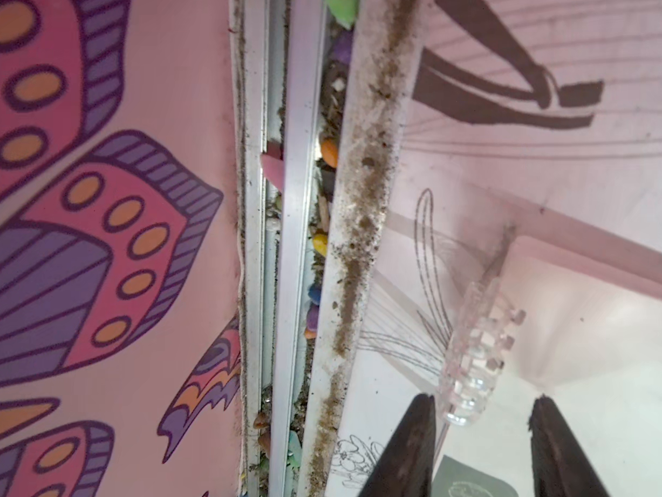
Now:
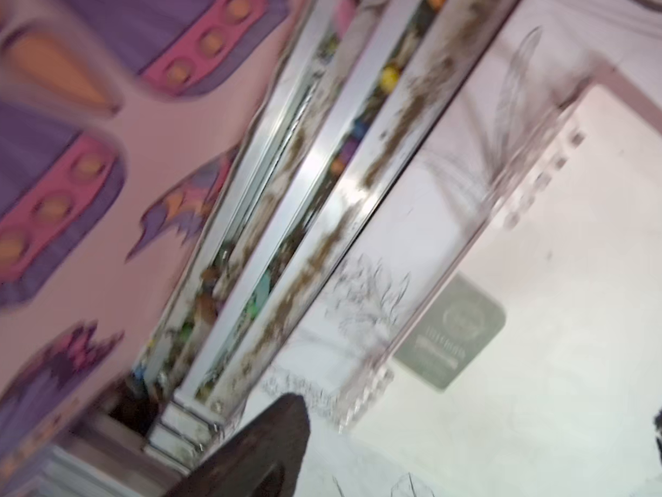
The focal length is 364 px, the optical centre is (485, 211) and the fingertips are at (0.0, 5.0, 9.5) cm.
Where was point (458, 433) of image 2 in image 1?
out of view
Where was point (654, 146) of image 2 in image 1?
[627, 299]
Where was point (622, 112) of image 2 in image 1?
[563, 270]
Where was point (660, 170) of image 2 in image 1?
[645, 325]
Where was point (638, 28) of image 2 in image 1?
[554, 154]
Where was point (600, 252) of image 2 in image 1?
[602, 422]
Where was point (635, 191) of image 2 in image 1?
[621, 353]
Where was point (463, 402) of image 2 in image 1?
out of view
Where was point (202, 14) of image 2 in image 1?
[103, 279]
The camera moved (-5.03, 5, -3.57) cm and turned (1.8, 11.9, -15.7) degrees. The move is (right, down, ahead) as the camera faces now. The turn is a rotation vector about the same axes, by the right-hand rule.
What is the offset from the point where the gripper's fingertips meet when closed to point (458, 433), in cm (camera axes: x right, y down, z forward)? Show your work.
Same point in image 1: out of view, so can't triangulate
Estimated depth ~ 19.3 cm
Right of the camera ~ -1.4 cm
Down from the camera ~ 11.0 cm
Offset = (right, down, depth) - fingertips = (-1.4, 11.0, 19.3) - (0.0, 5.0, 9.5) = (-1.4, 6.0, 9.8) cm
If I closed now, would that point be between the fingertips? no
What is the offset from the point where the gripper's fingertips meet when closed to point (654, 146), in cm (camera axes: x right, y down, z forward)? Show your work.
Same point in image 1: (627, 299)
Lens distortion: small
Without the rotation = (627, 299) rotated by (-1.8, -11.9, 15.7) degrees = (518, 330)
Disparity in y = 330 - 146 = 184 px
Pixels from centre = 330 - 211 = 119 px
Depth = (focal length * move down - pixels from centre * move ahead) / disparity = (364 * 5 - 119 * (-3.57)) / 184 = (1820 - (-424.83)) / 184 = 2244.83 / 184 = 12.2 cm
Right of the camera ~ 5.7 cm
Down from the camera ~ -2.0 cm
Offset = (right, down, depth) - fingertips = (5.7, -2.0, 12.2) - (0.0, 5.0, 9.5) = (5.7, -7.0, 2.7) cm
If I closed now, would that point be between the fingertips? no
